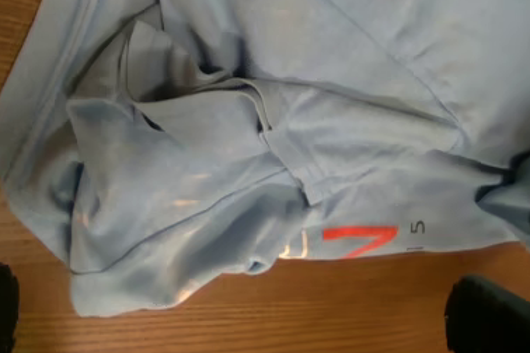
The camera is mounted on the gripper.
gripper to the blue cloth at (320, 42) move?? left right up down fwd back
Right: 1.7 in, up: 0.3 in and forward: 6.3 in

